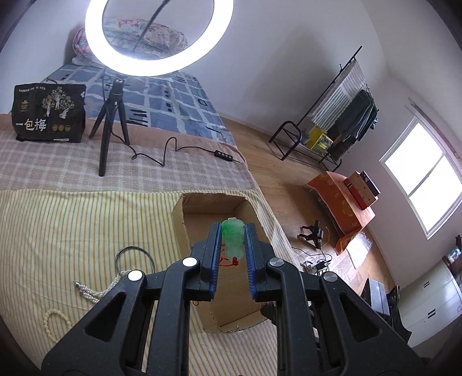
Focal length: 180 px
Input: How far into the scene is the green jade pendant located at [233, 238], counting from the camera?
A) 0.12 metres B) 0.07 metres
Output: A)
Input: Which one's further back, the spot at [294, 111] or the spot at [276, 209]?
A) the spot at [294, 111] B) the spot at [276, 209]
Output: A)
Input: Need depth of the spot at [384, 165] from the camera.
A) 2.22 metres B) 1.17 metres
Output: A)
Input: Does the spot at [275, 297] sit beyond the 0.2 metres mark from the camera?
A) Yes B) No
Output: B)
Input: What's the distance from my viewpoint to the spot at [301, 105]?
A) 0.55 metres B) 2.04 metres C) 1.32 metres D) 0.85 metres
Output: B)
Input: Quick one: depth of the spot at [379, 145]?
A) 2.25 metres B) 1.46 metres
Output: A)
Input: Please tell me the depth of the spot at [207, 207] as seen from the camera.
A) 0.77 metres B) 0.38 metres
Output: B)
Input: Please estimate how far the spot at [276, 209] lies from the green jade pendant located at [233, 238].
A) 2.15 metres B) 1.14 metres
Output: B)
